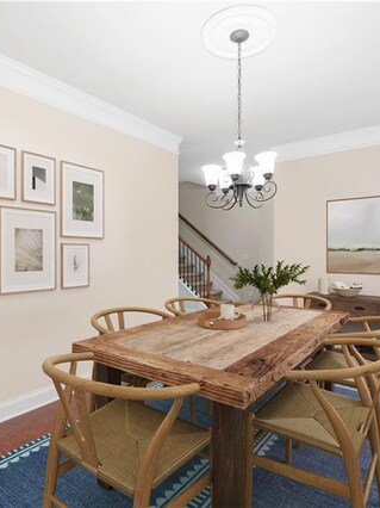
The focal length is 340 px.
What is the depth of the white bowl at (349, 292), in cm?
376.1
